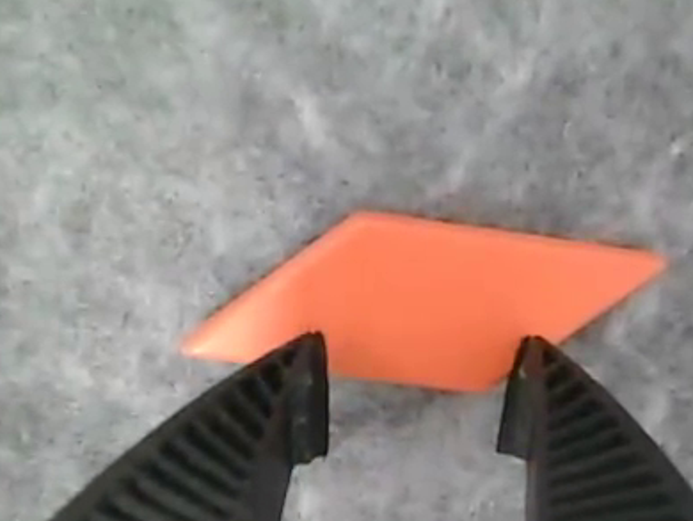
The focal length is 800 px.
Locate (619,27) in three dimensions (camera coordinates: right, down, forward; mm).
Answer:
(42, -36, 123)

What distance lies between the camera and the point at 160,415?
0.137 metres

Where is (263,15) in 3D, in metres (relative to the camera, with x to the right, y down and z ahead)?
(-0.013, -0.037, 0.122)

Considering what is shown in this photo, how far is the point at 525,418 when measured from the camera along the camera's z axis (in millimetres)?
112

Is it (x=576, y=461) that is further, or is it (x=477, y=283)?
(x=477, y=283)

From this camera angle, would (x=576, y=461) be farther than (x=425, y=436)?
No

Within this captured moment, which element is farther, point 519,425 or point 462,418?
point 462,418

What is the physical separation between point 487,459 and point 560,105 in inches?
2.36

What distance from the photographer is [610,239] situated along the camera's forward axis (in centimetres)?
13.0

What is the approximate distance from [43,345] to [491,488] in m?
0.078

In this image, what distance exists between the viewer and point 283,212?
0.424 feet

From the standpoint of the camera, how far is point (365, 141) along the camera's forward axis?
0.415ft

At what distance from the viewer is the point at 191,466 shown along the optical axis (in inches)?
3.76

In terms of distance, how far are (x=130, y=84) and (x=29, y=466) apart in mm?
66

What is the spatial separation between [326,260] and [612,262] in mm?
44

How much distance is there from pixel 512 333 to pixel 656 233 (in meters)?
0.029

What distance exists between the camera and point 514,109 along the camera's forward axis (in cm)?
12.6

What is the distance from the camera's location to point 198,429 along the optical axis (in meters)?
0.101

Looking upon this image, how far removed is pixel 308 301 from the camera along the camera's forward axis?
0.412 feet

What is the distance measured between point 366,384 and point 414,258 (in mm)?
25

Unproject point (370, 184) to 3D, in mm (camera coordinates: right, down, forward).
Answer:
(4, -12, 128)
